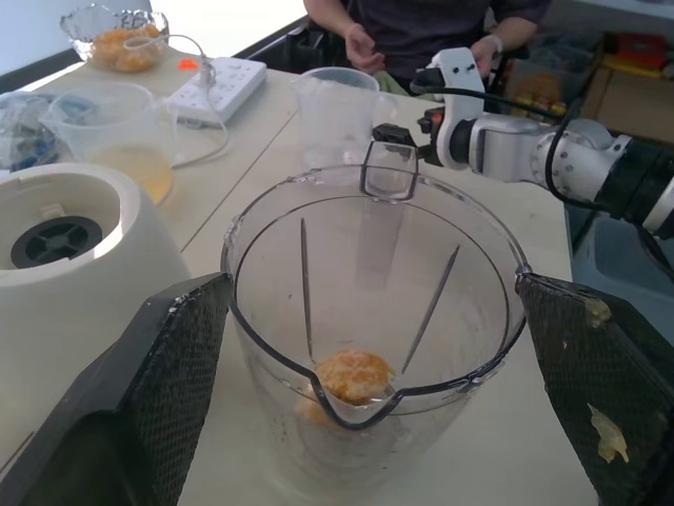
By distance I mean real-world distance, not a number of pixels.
Pixel x=313, y=202 and pixel x=517, y=149 are 239 mm apart.
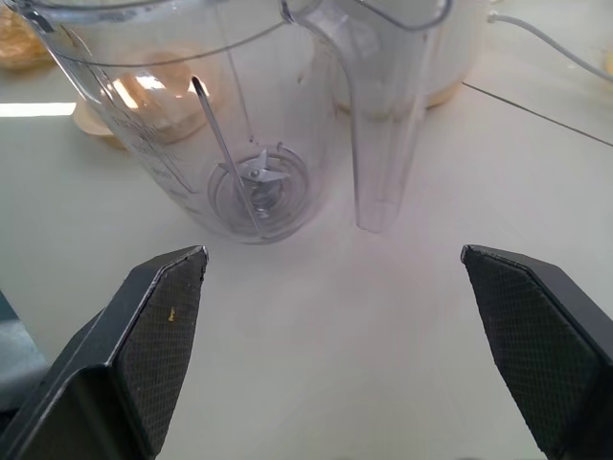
Pixel x=149, y=347 and pixel x=204, y=255 are 36 mm apart.
